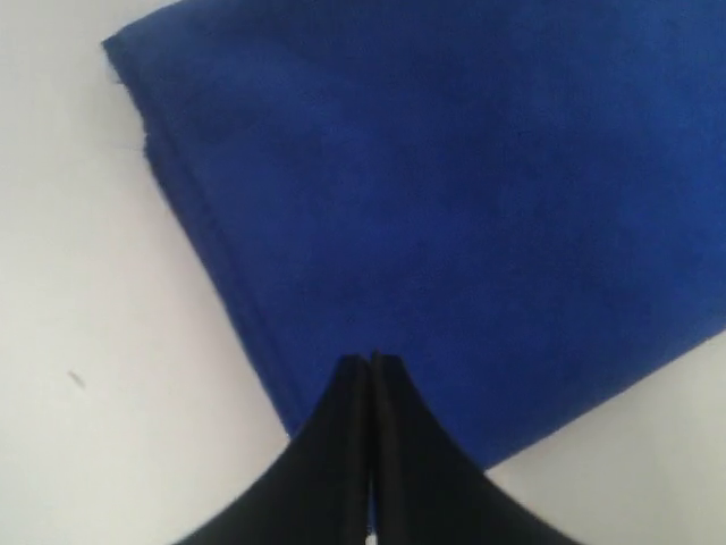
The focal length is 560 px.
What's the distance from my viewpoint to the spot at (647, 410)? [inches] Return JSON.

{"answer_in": 8.9}

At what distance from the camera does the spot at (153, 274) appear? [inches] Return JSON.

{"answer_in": 7.5}

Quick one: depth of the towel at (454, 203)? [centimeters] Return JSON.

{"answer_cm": 19.2}

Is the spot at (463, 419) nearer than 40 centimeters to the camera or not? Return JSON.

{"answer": true}

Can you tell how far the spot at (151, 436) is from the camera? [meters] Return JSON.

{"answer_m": 0.192}

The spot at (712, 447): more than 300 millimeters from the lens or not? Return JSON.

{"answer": false}

